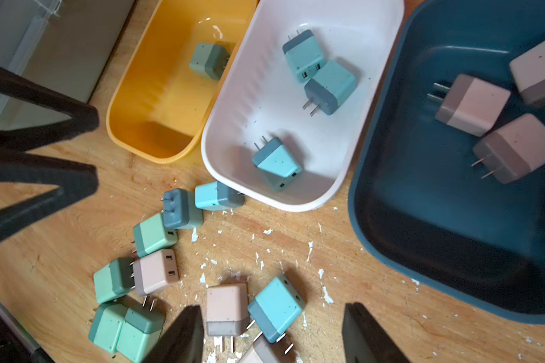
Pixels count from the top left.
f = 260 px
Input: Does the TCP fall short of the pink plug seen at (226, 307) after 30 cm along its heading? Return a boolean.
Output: false
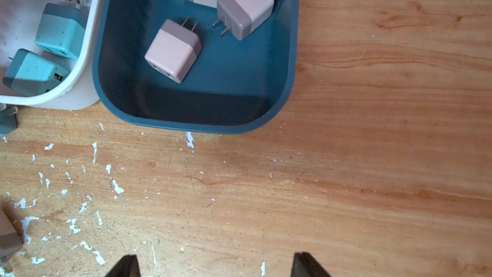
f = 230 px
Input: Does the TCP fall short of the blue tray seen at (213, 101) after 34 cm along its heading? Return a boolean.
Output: false
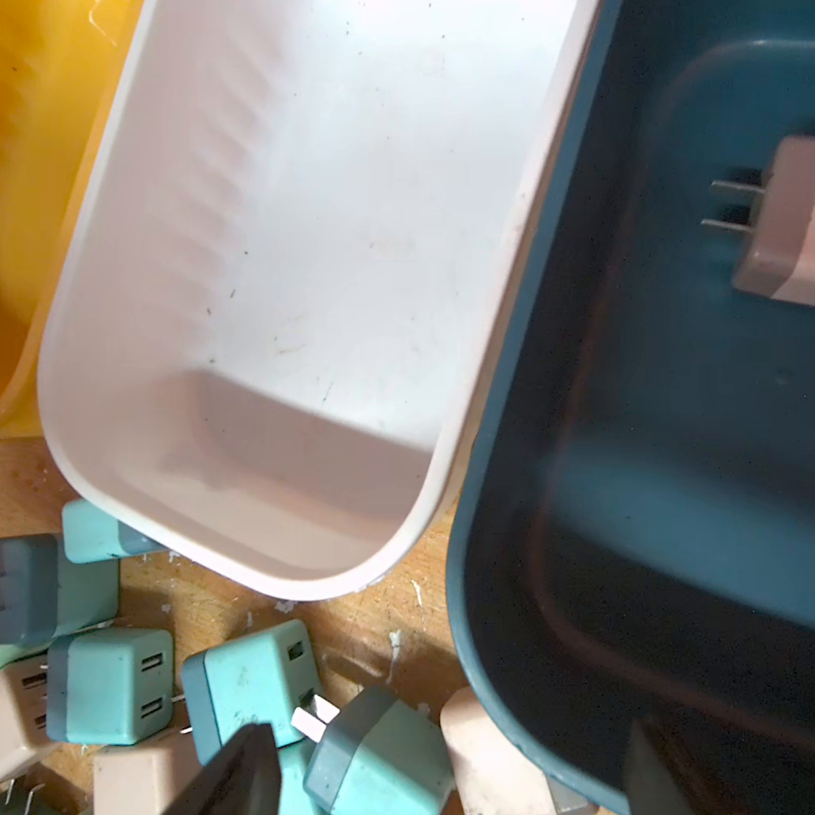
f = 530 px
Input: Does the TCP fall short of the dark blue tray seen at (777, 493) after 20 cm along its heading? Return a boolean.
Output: false
